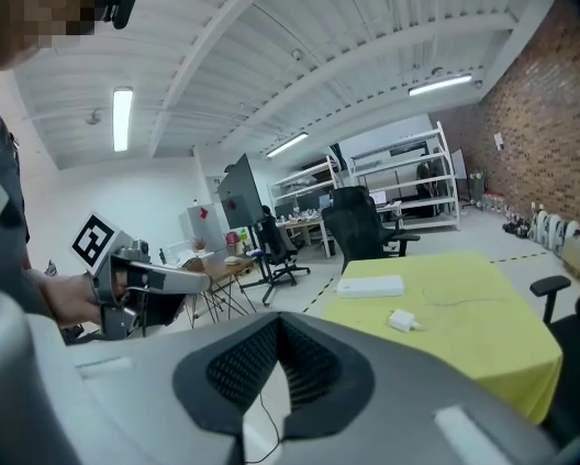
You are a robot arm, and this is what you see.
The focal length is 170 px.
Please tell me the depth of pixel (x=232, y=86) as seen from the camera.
173.8 cm
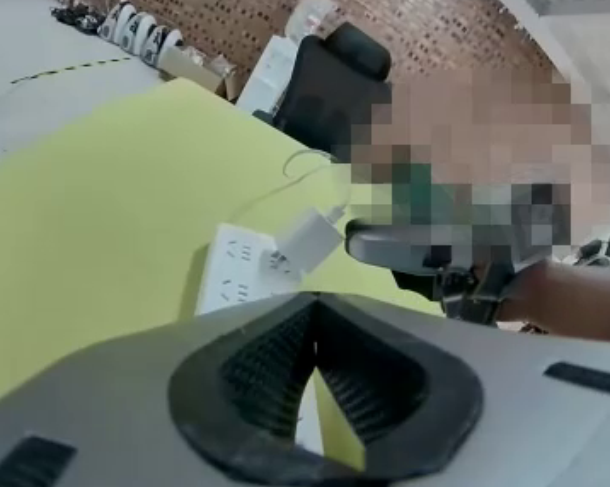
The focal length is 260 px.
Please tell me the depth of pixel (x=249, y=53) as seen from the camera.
198.0 cm
